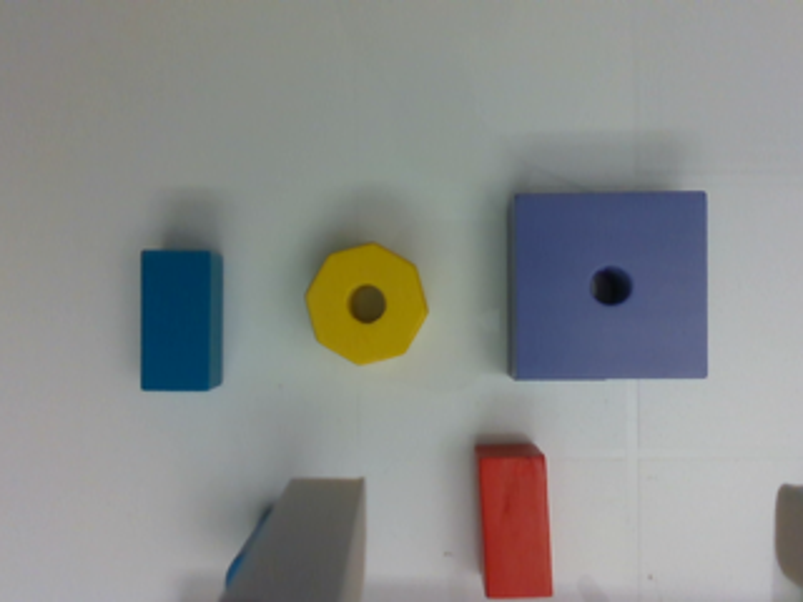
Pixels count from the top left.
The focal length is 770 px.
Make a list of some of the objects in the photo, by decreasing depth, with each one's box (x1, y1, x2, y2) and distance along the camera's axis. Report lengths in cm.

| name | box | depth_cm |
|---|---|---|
| yellow heptagonal block | [306, 243, 429, 364] | 34.7 |
| blue object | [512, 193, 708, 379] | 33.9 |
| blue object | [141, 251, 223, 391] | 32.9 |
| red rectangular block | [477, 444, 552, 597] | 32.6 |

